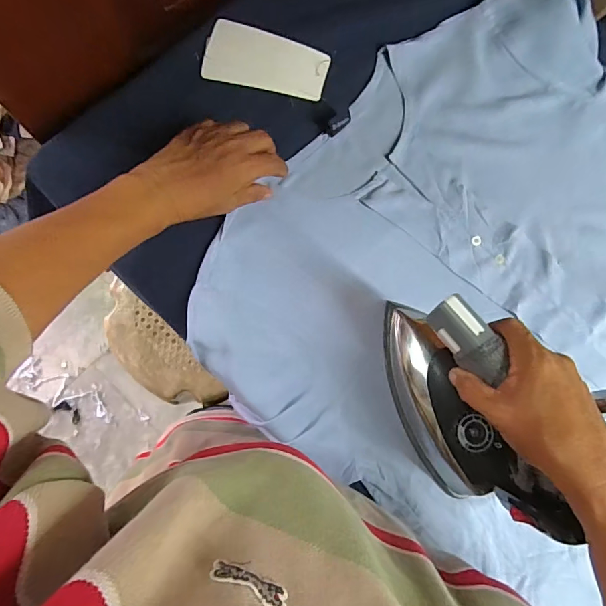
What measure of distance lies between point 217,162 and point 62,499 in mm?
267

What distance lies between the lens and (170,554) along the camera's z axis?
164 mm

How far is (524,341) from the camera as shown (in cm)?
29.5

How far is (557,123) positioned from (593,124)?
0.137ft

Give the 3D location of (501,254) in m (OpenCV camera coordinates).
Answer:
(0.208, -0.051, 0.445)

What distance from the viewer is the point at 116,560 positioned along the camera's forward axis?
0.141 metres

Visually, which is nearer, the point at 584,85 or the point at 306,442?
the point at 306,442

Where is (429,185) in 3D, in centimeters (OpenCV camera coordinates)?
(13.2, -12.3, 44.3)

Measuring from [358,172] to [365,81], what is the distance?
0.100m

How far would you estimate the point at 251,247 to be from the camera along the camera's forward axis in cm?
40.2

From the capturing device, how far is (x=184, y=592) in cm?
15.3

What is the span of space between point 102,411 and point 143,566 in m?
1.116

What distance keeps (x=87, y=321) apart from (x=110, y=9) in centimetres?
90.3

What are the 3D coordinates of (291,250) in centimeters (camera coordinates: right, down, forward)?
(-1.1, -5.1, 41.2)

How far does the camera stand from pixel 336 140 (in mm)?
436

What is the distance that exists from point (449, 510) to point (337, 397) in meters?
0.154

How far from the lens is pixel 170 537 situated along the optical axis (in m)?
0.168

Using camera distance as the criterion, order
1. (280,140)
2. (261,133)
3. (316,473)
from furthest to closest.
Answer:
(280,140), (261,133), (316,473)

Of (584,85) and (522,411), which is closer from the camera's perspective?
(522,411)

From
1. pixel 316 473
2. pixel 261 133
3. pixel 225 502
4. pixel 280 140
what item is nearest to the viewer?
pixel 225 502

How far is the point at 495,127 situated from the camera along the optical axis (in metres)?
0.462

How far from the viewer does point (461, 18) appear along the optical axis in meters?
0.464

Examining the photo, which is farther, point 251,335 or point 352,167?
point 352,167
